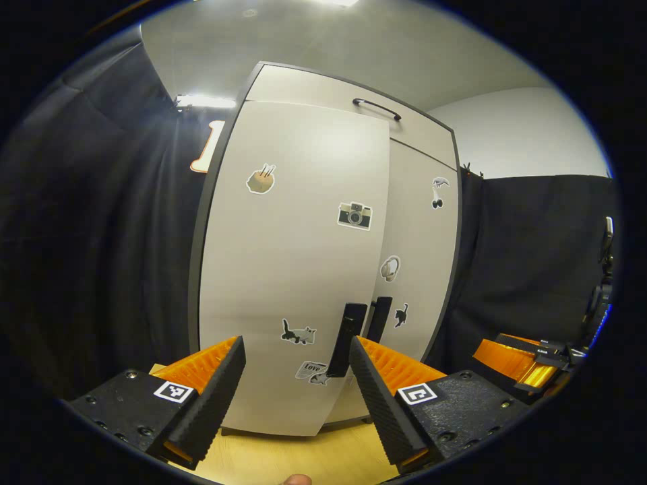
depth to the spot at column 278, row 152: 27.7cm.
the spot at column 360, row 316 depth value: 28.8cm.
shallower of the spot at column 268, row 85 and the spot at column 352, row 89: The spot at column 268, row 85.
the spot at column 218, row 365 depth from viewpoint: 9.3cm.
